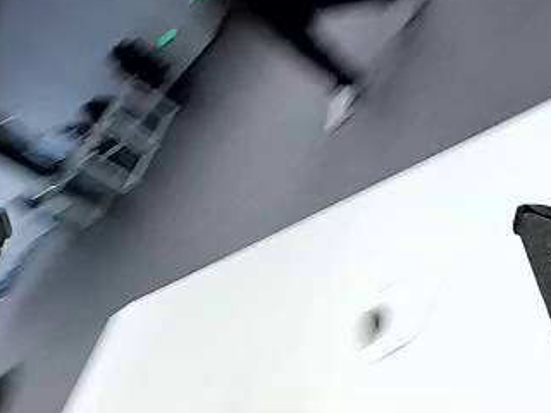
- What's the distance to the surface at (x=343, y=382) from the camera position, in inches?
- I'd say 15.5 in.
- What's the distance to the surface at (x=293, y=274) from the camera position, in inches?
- I'd say 21.1 in.
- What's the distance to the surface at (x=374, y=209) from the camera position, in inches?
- I'd say 18.9 in.
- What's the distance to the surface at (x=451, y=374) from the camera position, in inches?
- I'd say 12.7 in.
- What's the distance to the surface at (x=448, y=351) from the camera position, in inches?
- I'd say 13.2 in.
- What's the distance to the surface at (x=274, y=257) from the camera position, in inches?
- I'd say 23.0 in.
